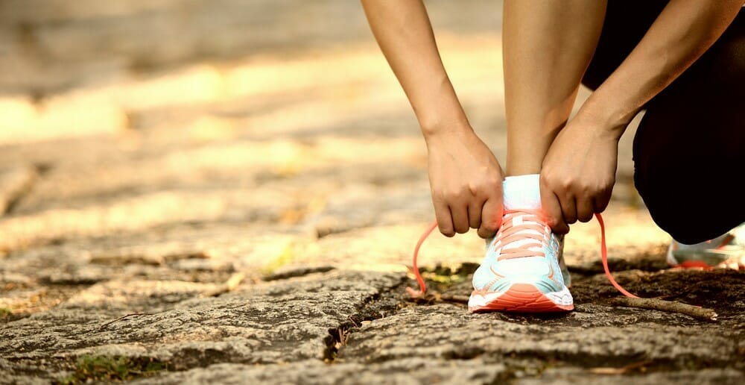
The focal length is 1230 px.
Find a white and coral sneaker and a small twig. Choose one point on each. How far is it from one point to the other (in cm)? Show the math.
White and coral sneaker: at (523, 258), depth ≈ 117.8 cm
Small twig: at (667, 307), depth ≈ 117.6 cm
Gap in the image plane ≈ 14.5 cm
Depth gap = 117.8 - 117.6 = 0.2 cm
Distance = √(gap in the image plane² + depth gap²) = √(14.5² + 0.2²) = 14.5 cm
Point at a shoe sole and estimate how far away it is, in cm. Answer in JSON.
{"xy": [520, 301], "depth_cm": 114.7}
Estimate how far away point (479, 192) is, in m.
1.203
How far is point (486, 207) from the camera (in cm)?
121.5
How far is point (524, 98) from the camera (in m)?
1.231
